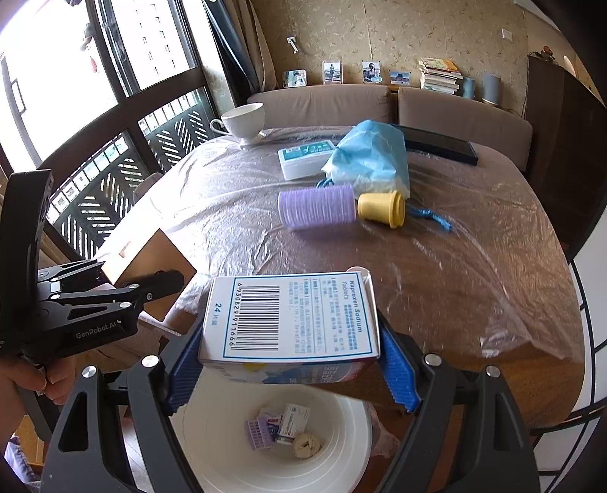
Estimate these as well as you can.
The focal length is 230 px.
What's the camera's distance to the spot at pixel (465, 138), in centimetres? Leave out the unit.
95.2
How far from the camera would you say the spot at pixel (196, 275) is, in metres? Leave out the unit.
0.224
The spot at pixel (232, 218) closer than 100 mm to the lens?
no
